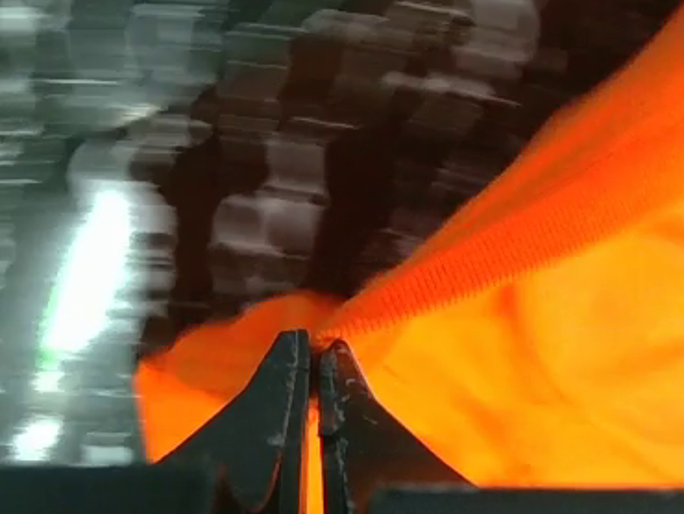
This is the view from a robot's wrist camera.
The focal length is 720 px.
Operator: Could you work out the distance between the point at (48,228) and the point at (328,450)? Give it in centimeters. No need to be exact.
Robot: 18 centimeters
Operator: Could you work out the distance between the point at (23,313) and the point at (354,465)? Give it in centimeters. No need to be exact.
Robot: 19 centimeters
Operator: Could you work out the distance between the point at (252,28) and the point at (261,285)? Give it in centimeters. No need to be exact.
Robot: 9 centimeters
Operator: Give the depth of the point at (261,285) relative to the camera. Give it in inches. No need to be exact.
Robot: 11 inches
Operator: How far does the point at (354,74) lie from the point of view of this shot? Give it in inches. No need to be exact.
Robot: 11 inches
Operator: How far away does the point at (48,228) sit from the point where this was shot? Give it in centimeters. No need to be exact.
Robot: 24 centimeters
